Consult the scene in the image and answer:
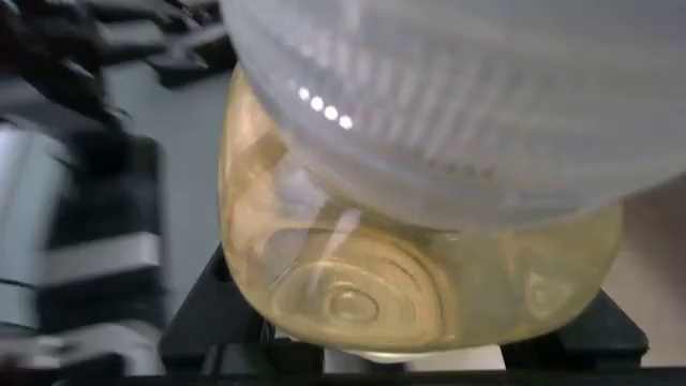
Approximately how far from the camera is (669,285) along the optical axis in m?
0.357

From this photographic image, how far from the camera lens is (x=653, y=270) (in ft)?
1.203

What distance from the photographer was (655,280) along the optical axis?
0.360 metres

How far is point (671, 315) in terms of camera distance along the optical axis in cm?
33.9

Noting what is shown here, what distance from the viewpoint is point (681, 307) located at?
1.130 ft

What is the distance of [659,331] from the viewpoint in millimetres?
331

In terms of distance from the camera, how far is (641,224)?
15.59 inches

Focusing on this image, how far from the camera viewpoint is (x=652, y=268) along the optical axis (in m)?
0.367
